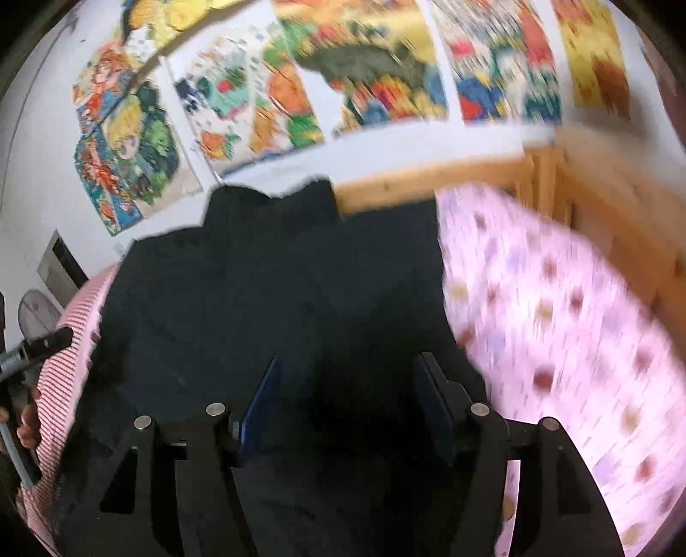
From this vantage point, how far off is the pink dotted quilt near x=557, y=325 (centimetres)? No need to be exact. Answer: Measured from the camera, the pink dotted quilt near x=557, y=325 is 15 centimeters away.
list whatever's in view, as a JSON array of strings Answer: ["black garment", "pink dotted bedding", "red and white patterned bedding", "wooden bed frame", "colorful pictures on the wall", "round grey object", "black gripper fingers", "hand holding a black device"]
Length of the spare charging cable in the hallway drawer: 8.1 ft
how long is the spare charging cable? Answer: The spare charging cable is 8.1 ft long.
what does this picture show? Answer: A large black garment is spread out on a bed with pink patterned bedding, below a wall of colorful cartoon-style pictures, with black gripper fingers in the foreground.
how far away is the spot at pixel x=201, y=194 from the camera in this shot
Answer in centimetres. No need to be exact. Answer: The spot at pixel x=201, y=194 sits 54 centimeters from the camera.
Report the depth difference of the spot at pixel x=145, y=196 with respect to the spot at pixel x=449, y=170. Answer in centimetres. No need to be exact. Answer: The depth of the spot at pixel x=145, y=196 exceeds that of the spot at pixel x=449, y=170 by 12 centimeters.
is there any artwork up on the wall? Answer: Yes, several colorful pictures.
